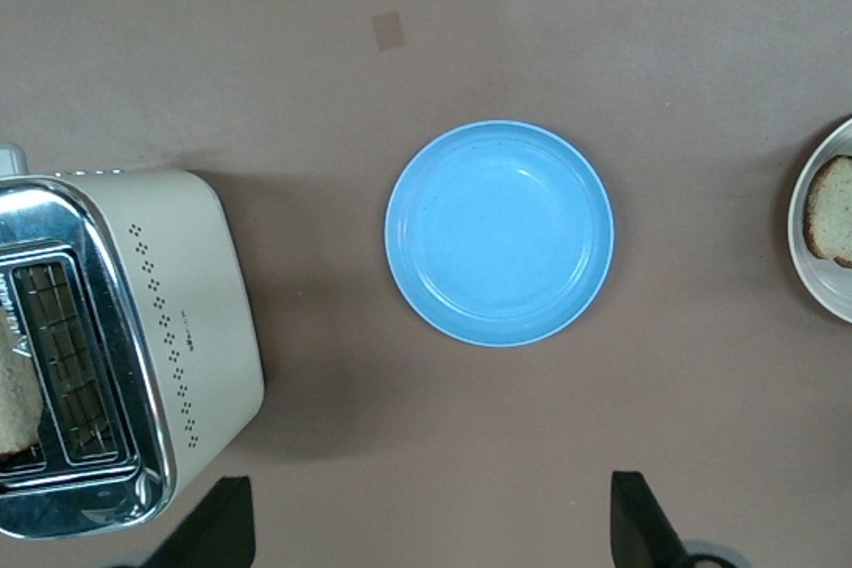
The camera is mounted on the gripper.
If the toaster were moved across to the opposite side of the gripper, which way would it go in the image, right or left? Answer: Right
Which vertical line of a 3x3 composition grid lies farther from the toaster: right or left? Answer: Right
